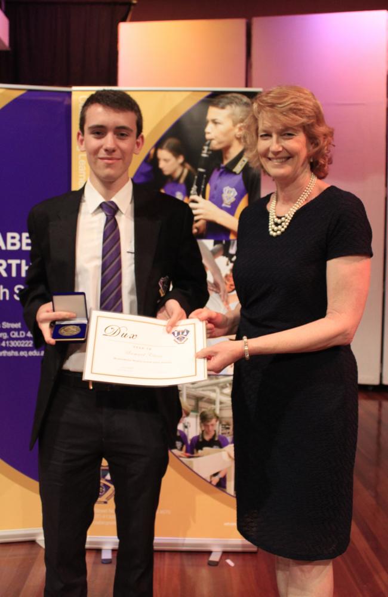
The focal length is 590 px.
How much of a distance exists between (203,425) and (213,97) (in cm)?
160

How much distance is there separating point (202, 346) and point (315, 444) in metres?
0.43

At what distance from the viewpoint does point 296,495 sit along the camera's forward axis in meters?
1.73

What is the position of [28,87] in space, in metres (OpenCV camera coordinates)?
(-0.77, -0.99, 2.75)

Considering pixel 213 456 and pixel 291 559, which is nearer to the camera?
pixel 291 559

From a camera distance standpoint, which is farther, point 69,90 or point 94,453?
point 69,90

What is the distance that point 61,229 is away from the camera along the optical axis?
1917 mm

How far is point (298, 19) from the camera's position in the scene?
6184 mm

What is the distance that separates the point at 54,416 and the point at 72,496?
0.26 meters

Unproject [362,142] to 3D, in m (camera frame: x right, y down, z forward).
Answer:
(1.83, -1.69, 6.39)

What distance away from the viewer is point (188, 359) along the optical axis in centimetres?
171

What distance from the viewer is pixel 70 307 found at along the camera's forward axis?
177 centimetres

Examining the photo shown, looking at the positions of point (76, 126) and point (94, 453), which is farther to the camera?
point (76, 126)

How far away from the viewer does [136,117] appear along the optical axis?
1.93 m

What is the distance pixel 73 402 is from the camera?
1.88m

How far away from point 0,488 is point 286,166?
7.32 ft

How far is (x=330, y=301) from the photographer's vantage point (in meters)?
1.64

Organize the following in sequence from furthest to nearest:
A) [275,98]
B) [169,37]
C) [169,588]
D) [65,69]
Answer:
[65,69]
[169,37]
[169,588]
[275,98]

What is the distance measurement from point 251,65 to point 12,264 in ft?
14.7

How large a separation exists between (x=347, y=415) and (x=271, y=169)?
29.6 inches

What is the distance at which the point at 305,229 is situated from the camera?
5.51 ft

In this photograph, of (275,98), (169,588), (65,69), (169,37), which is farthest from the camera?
(65,69)

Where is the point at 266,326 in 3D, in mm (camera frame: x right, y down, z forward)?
(216, 84, 1748)
